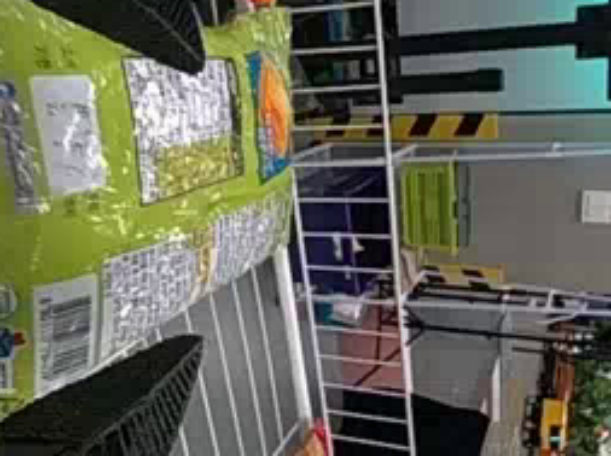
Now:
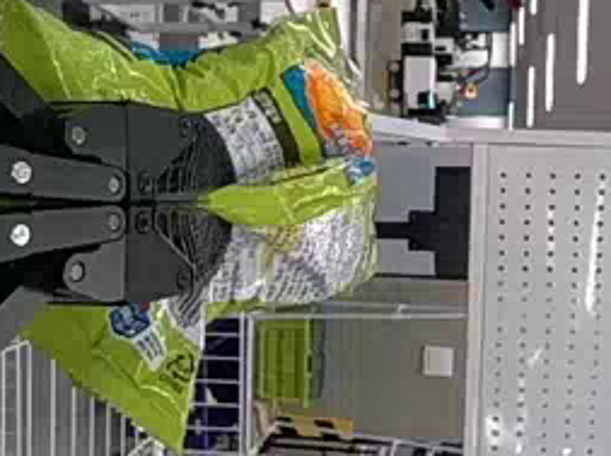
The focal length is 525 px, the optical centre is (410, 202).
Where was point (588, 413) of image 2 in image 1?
out of view
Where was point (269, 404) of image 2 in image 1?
[415, 252]
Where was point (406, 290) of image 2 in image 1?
[562, 126]
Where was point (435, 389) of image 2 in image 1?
[596, 237]
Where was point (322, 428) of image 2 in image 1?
[470, 277]
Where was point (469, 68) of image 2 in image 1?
out of view
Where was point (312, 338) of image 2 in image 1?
[457, 183]
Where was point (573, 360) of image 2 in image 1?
out of view
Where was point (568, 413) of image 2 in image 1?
out of view
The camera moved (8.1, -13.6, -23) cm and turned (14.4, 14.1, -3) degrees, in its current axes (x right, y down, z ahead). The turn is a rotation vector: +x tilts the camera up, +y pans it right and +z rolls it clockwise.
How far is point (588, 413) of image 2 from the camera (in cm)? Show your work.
Match in image 1: out of view, so can't triangulate
Estimated depth ≈ 55.0 cm
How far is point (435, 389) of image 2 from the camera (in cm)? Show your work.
Match in image 1: (596, 237)
Lens distortion: small
With the camera's turn undone = (596, 237) rotated by (-14.4, -14.1, 3) degrees = (459, 376)
Parallax in x = 459 - 435 = 24 px
Pixels from centre = 459 - 410 = 49 px
Depth = (focal length × move right - pixels from centre × move ahead) / parallax = (525 × 8.1 - 49 × (-23)) / 24 = (4252.5 - (-1127)) / 24 = 5379.5 / 24 = 224.1 cm
